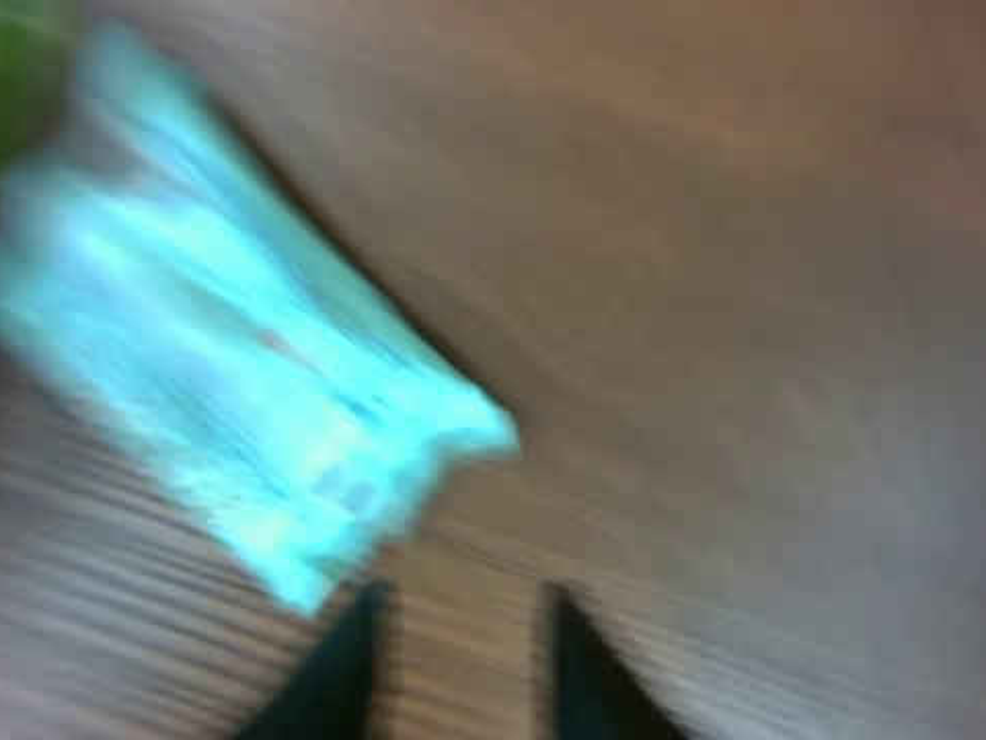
Operator: The pale teal packet: how long? Measure in cm. Round it. Tell me briefly.
Robot: It's about 15 centimeters long.
